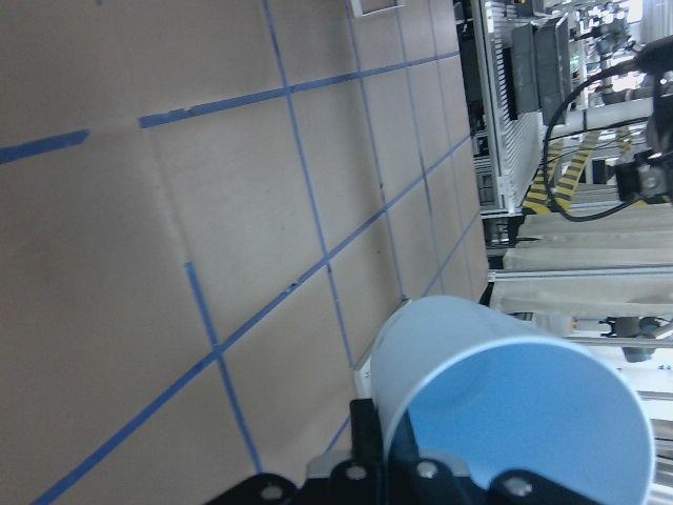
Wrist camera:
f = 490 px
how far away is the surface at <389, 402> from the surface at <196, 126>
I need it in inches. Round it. 17 inches
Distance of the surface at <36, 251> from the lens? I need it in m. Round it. 0.35 meters
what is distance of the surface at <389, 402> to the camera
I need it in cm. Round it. 14 centimeters
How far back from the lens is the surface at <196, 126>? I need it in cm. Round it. 50 centimeters
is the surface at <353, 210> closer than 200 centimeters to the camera yes
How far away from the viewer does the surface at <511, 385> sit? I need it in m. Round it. 0.19 meters
